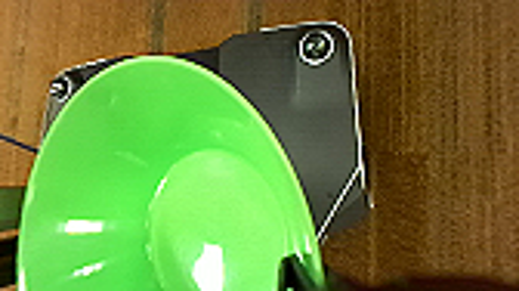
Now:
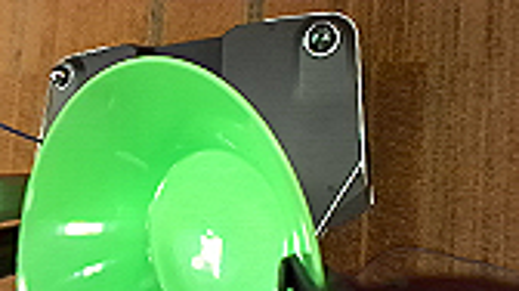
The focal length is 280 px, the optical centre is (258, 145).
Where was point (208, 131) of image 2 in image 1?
moved
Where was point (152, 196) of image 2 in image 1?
moved
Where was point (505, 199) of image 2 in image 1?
out of view
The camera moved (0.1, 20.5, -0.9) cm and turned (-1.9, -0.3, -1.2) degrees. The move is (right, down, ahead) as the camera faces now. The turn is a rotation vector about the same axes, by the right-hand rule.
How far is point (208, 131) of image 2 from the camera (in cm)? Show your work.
Same point in image 1: it moved, so can't triangulate
Depth ≈ 17.2 cm
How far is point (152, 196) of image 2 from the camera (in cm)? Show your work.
Same point in image 1: it moved, so can't triangulate
Depth ≈ 18.6 cm
